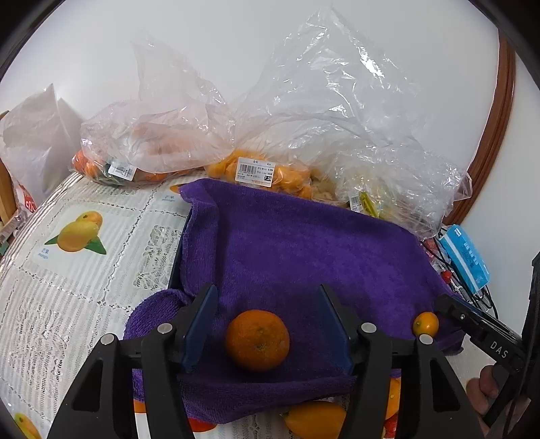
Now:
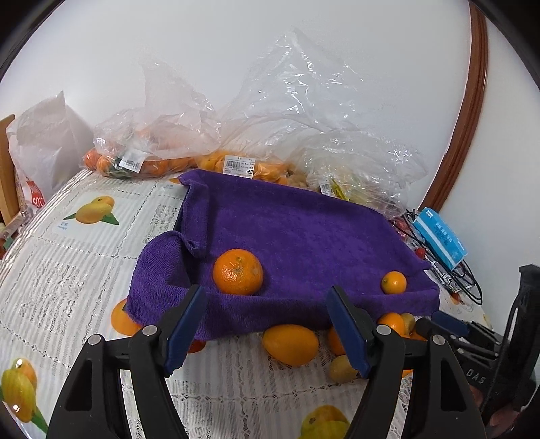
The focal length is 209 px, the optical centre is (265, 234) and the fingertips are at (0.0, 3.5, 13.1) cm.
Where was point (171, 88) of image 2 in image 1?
[170, 73]
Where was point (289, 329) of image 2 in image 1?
[316, 408]
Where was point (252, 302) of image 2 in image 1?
[274, 390]
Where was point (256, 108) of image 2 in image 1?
[282, 103]
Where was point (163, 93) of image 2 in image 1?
[159, 81]
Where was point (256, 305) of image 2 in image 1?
[279, 393]
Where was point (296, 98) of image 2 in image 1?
[341, 93]
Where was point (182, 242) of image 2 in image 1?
[180, 303]
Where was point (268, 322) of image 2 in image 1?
[293, 402]
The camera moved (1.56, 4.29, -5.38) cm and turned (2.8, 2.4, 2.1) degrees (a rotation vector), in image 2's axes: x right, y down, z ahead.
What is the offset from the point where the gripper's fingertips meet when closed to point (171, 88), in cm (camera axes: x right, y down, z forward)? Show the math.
Same point in image 1: (170, 73)
Lens distortion: too large to triangulate
Depth ≈ 20.0 cm
Right of the camera ≈ -12.3 cm
Down from the camera ≈ -18.9 cm
Offset = (right, down, depth) − fingertips = (-12.3, -18.9, 20.0) − (0.0, 3.5, 13.1) = (-12.3, -22.4, 6.9) cm
Is that point where the fingertips would close? no
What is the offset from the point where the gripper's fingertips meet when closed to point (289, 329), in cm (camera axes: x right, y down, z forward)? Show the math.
Same point in image 1: (316, 408)
Lens distortion: too large to triangulate
Depth ≈ 14.1 cm
Right of the camera ≈ 1.7 cm
Down from the camera ≈ 6.9 cm
Offset = (right, down, depth) − fingertips = (1.7, 6.9, 14.1) − (0.0, 3.5, 13.1) = (1.7, 3.4, 1.0) cm
Is that point where the fingertips would close? no
